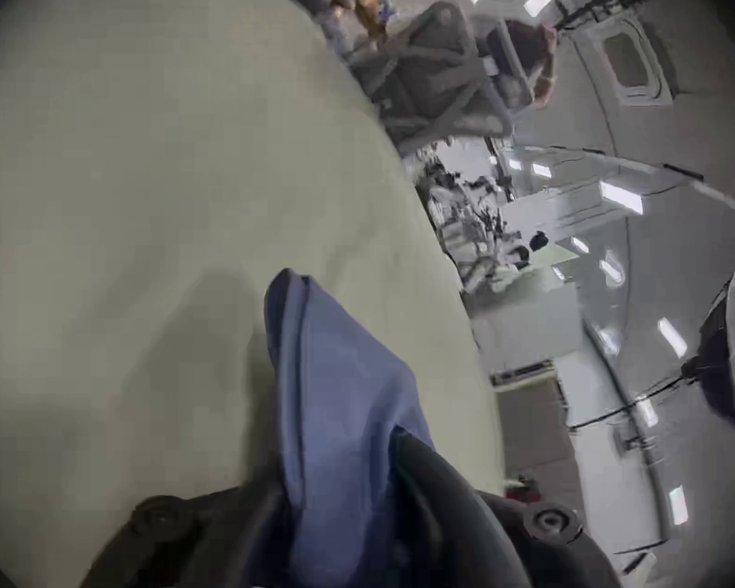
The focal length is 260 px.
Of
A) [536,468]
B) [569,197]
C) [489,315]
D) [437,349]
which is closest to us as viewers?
[437,349]

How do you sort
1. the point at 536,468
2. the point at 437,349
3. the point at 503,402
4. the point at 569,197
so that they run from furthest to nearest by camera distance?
the point at 569,197 → the point at 503,402 → the point at 536,468 → the point at 437,349

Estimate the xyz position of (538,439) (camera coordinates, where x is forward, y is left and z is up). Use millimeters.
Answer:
(909, -794, -653)

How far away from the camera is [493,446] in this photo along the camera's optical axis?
72.3 cm

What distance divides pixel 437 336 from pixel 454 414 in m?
0.13

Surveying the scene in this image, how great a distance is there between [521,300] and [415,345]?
10.641ft

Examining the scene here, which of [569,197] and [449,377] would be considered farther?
[569,197]

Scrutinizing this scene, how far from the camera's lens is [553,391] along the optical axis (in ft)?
3.51

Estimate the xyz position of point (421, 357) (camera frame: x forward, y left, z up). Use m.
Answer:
(0.301, -0.064, -0.075)

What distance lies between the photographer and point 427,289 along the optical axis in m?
0.46

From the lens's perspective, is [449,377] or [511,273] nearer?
[449,377]

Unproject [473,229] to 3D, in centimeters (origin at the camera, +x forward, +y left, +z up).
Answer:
(357.8, -155.6, 94.9)

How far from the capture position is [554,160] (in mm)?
5122

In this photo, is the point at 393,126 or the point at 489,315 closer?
the point at 393,126

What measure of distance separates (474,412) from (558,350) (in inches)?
133.21

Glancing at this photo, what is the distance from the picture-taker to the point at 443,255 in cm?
91.9

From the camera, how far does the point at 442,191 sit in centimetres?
341.6

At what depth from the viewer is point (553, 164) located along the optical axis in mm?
5159

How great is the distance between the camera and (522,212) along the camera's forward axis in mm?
5009

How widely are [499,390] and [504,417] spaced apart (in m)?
0.18

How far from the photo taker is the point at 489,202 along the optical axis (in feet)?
10.49

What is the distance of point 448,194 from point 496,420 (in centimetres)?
316.6

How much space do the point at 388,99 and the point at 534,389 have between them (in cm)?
148.5
